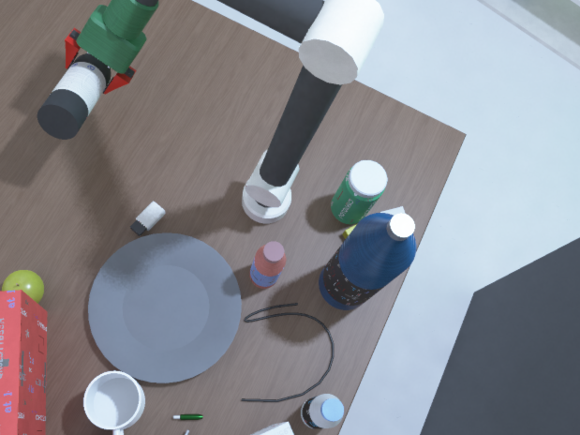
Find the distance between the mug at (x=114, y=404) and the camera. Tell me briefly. That's 93.9 cm.
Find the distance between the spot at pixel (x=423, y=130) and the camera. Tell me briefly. That's 117.7 cm.
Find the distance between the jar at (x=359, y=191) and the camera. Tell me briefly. That's 96.6 cm.
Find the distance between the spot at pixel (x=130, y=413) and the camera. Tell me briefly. That's 93.8 cm.
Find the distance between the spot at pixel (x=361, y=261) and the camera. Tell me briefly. That's 82.4 cm.
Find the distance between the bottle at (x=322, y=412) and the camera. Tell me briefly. That's 85.7 cm.
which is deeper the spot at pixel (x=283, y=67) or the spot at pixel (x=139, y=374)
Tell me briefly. The farther one is the spot at pixel (x=283, y=67).
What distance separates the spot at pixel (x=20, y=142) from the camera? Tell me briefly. That's 105.8 cm.
